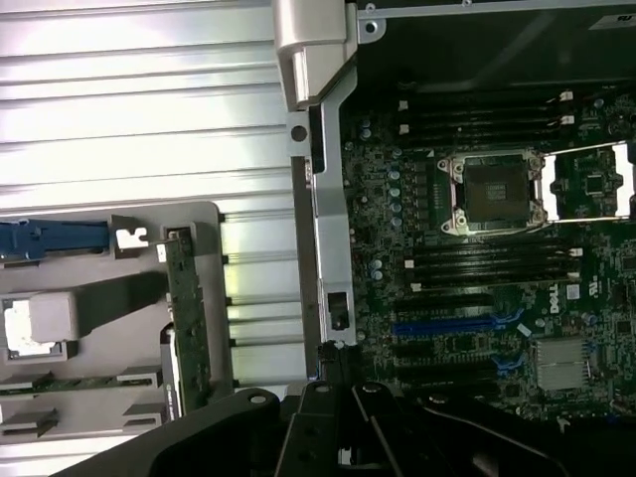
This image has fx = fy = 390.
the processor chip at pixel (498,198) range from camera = 14 inches
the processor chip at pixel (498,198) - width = 2 inches
